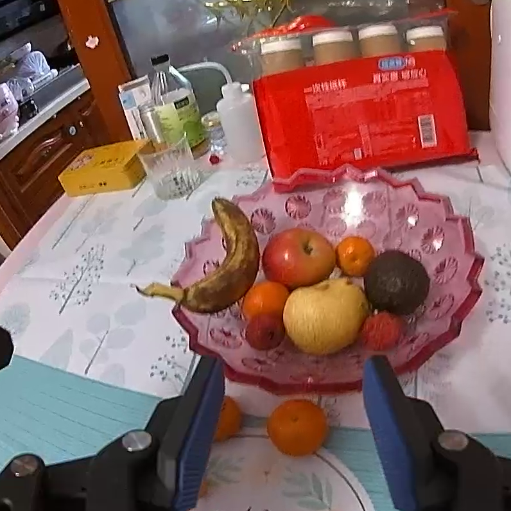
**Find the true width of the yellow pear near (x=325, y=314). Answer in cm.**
My estimate is 7.0 centimetres.

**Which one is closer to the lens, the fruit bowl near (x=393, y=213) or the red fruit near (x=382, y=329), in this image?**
The red fruit is closest.

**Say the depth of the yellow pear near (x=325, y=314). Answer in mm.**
304 millimetres or so.

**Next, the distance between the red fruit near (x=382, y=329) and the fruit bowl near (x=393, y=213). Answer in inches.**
Somewhere around 6.1 inches.

